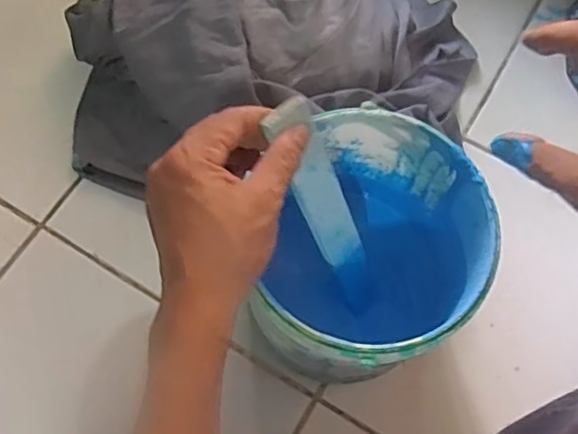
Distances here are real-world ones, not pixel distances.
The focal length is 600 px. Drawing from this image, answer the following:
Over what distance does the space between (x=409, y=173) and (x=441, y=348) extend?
169 millimetres

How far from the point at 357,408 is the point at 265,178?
0.912 ft

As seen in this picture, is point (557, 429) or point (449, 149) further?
point (557, 429)

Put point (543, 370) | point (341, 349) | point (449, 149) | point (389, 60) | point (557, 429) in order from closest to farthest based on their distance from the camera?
point (341, 349) < point (449, 149) < point (557, 429) < point (543, 370) < point (389, 60)

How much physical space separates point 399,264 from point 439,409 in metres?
0.133

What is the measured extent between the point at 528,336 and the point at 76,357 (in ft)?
1.363

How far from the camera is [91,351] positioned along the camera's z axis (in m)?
0.538

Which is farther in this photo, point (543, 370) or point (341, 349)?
point (543, 370)

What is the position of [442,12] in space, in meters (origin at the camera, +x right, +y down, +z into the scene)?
(0.168, -0.225, 0.651)

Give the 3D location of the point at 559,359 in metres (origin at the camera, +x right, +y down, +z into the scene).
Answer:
(0.251, 0.132, 0.549)

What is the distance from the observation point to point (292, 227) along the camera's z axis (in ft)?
1.408

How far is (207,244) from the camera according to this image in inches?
12.49

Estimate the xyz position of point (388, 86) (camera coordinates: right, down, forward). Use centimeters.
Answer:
(10.2, -13.4, 60.9)

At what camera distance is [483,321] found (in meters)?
0.559

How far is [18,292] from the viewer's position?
0.557 meters

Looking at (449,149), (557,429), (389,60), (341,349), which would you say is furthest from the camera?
(389,60)

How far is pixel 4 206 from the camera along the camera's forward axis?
585mm

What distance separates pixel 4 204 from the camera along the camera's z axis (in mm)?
587

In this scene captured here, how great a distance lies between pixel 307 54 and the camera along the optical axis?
1.831ft

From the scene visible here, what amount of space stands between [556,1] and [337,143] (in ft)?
1.320

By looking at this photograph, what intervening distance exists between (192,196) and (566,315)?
0.411 meters

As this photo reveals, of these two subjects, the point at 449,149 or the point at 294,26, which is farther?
the point at 294,26

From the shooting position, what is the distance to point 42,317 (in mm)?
550
